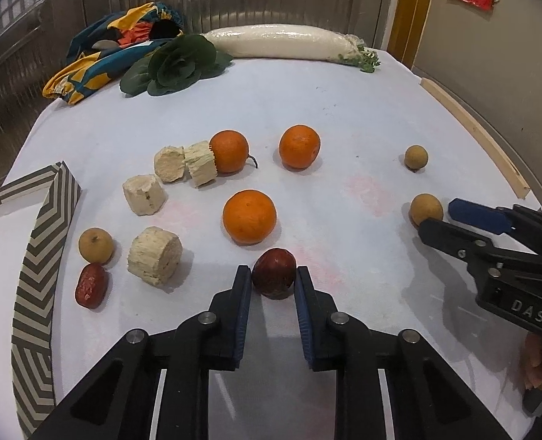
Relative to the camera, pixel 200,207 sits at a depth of 16.0 centimeters.
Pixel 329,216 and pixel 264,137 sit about 9.9 centimeters from each other.
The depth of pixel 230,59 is 32.0 centimeters.
